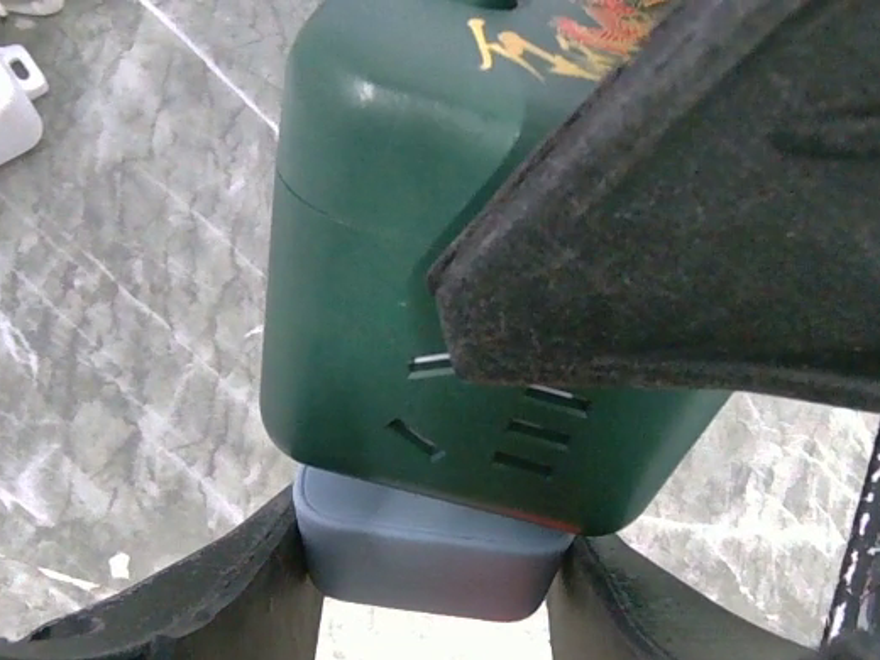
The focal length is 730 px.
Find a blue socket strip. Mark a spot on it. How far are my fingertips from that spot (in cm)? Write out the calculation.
Where the fingertips would meet: at (440, 496), depth ≈ 14.9 cm
Blue socket strip: at (429, 569), depth ≈ 11.7 cm
Ahead = object depth − fingertip depth = 11.7 − 14.9 = -3.2 cm
Right of the fingertips ≈ -0.1 cm
Down from the fingertips ≈ 0.8 cm
Total distance = √(ahead² + right² + down²) = √((-3.2)² + (-0.1)² + 0.8²) = 3.3 cm
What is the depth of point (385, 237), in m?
0.071
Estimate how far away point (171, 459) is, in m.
0.237
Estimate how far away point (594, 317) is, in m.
0.065
